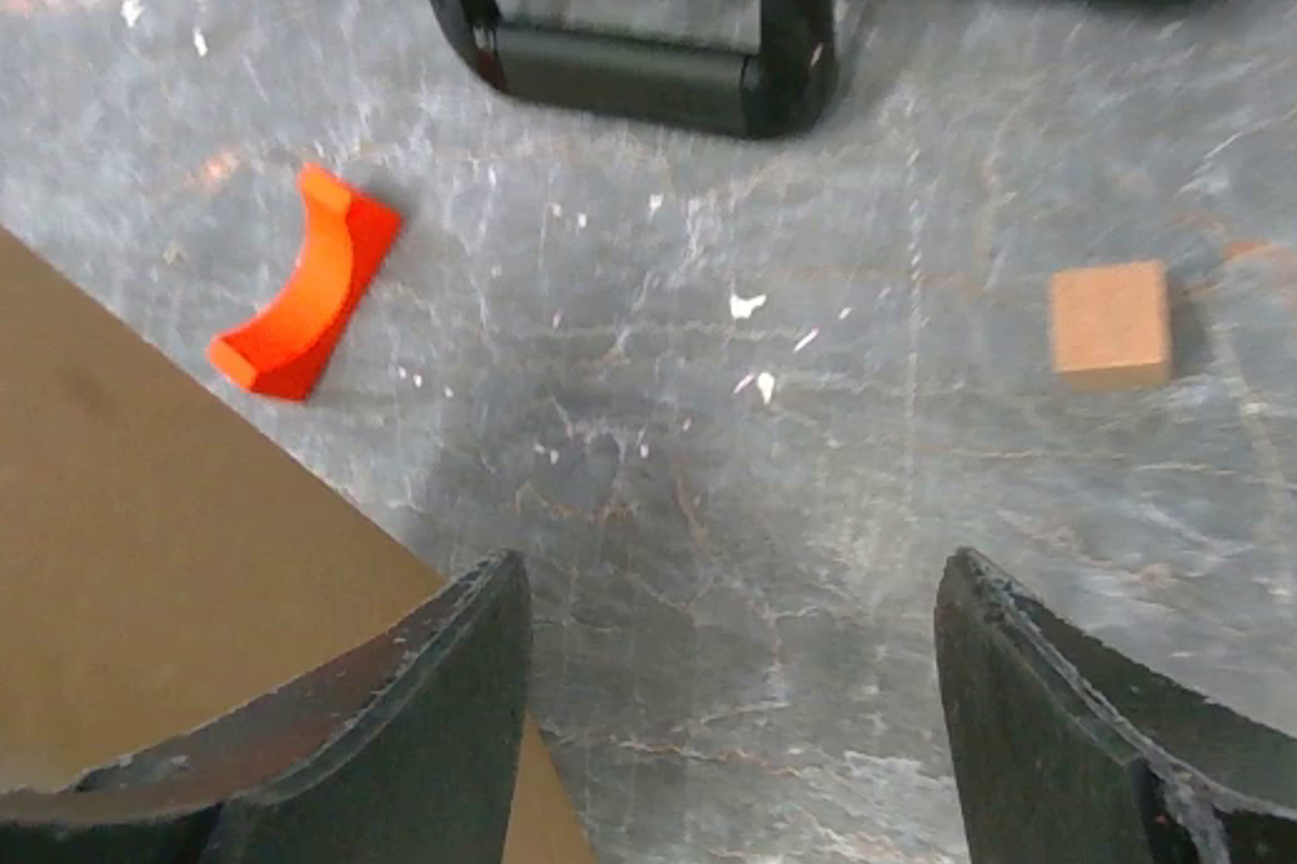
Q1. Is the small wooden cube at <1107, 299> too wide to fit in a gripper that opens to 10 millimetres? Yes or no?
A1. yes

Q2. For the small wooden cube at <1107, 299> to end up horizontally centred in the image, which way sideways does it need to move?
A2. left

